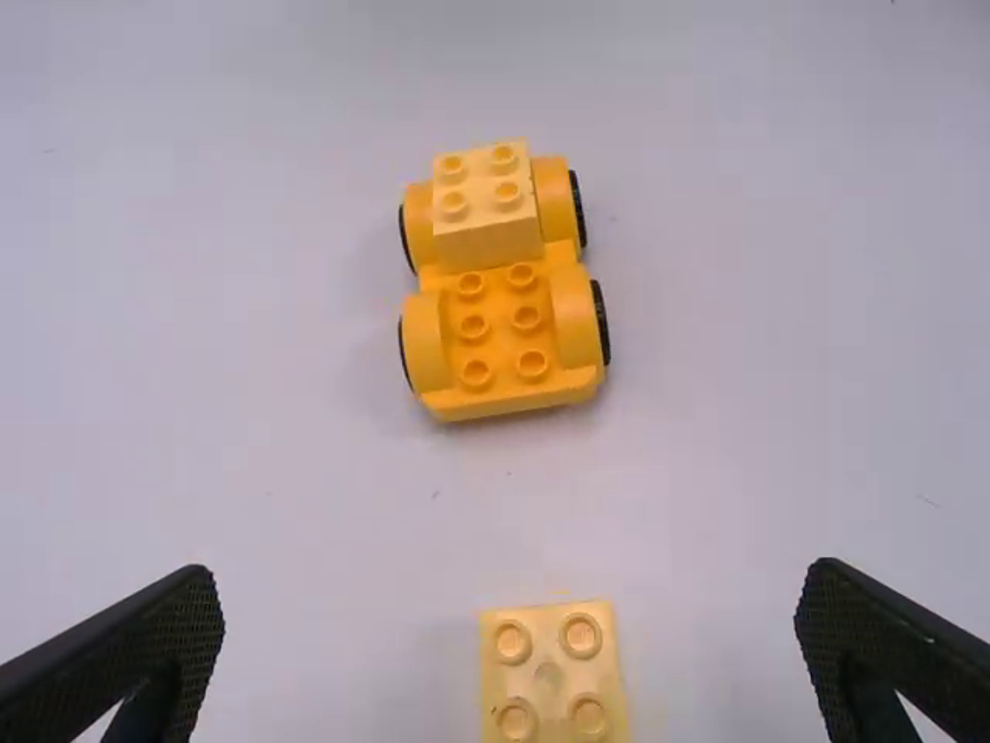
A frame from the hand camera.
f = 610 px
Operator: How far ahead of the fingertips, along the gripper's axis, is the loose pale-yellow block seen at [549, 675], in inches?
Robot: 0.8 in
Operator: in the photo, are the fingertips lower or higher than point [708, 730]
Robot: Higher
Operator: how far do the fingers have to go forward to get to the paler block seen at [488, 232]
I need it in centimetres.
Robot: 10.8 cm
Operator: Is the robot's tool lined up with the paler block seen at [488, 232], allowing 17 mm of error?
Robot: No
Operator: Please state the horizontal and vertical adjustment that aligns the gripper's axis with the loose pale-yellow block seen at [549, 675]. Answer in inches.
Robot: Right by 0.3 in; down by 1.8 in
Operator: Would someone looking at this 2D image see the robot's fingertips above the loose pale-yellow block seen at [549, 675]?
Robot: Yes
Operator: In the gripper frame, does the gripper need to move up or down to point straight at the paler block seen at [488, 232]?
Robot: Up
